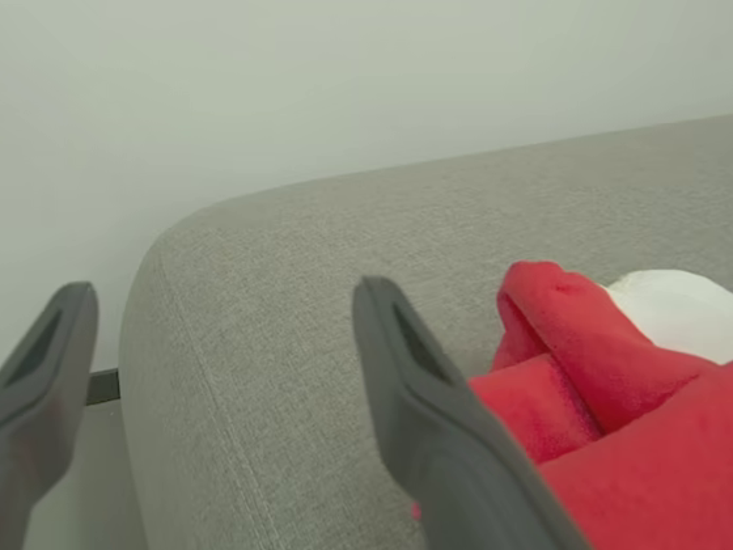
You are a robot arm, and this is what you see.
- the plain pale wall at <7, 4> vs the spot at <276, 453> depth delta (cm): 25.0
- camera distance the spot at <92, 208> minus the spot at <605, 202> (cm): 20.4
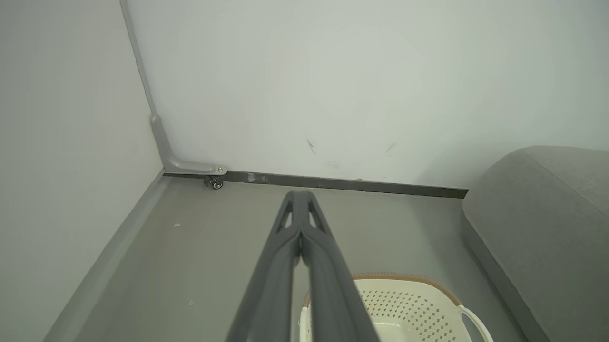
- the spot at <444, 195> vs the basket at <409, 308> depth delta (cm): 42.7
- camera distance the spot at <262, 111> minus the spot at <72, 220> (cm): 29.5
